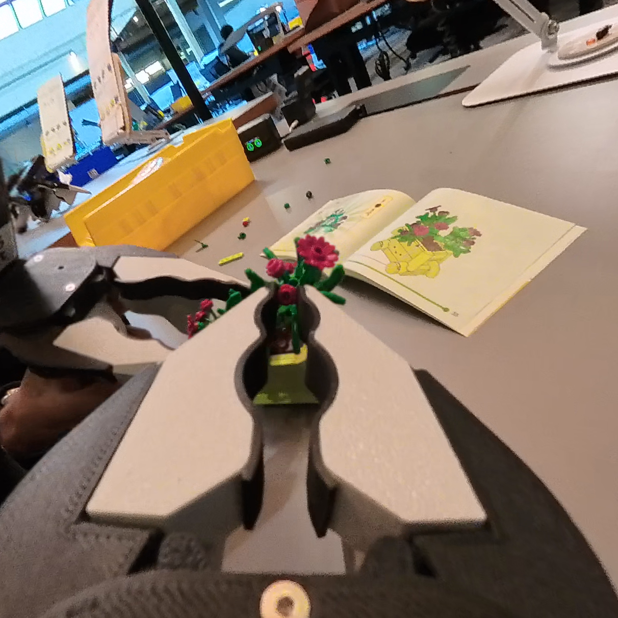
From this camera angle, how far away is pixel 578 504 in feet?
0.47

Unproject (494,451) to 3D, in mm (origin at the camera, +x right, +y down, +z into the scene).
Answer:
(34, 26, 76)

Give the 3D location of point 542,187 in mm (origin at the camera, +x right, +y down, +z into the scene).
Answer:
(166, -85, 306)

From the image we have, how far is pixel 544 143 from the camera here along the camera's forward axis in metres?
0.35

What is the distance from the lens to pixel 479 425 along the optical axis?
81mm

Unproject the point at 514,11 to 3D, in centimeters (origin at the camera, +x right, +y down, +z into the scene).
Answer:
(22.5, -32.6, 48.0)

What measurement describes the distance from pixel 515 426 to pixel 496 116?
1.258 feet

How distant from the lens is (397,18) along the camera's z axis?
1946 mm

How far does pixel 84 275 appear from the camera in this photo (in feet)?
0.81

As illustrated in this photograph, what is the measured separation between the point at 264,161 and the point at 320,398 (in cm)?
75.4

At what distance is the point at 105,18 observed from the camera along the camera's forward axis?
1291 millimetres

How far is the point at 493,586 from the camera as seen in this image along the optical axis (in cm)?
5.6

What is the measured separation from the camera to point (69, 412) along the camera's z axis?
26.2 cm

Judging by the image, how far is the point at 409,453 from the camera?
0.07 metres

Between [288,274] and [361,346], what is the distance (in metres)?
0.06
